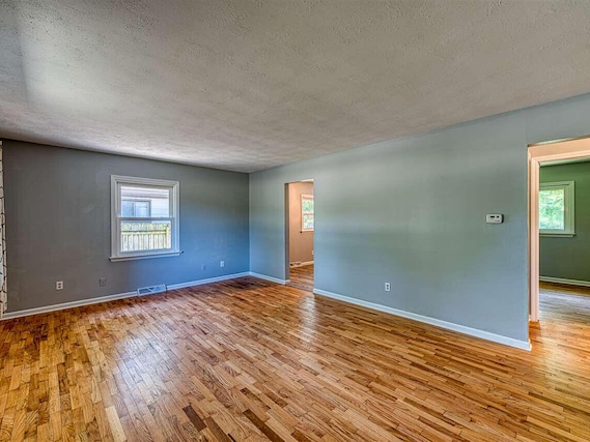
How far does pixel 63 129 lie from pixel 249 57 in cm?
287

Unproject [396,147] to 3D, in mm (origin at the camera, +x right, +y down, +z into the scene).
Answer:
(1411, -1032, 3777)

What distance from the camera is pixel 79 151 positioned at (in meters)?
4.09

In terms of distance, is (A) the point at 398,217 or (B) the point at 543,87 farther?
(A) the point at 398,217

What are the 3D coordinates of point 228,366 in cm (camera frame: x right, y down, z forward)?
(-61, 133, 239)

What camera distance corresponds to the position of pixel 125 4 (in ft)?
4.27

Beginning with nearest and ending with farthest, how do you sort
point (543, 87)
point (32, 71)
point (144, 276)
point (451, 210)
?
1. point (32, 71)
2. point (543, 87)
3. point (451, 210)
4. point (144, 276)

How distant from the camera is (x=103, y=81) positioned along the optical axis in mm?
2025

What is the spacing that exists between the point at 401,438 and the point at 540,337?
2536mm

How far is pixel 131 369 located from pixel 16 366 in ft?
3.51

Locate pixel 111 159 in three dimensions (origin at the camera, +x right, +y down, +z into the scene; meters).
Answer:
(-3.12, -1.04, 4.38)

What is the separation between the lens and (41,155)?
3778mm

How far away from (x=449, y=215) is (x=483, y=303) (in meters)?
1.05

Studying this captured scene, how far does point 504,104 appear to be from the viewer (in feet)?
8.68

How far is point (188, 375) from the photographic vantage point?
225 cm

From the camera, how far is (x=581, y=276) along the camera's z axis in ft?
17.7

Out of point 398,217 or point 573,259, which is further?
point 573,259

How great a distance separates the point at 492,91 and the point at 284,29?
77.0 inches

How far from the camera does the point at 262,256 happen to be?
6053 mm

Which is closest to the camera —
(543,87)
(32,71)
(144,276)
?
(32,71)

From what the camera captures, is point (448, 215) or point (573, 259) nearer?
point (448, 215)

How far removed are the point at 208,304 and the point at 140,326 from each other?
106cm

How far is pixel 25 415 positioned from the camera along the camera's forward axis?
174 centimetres
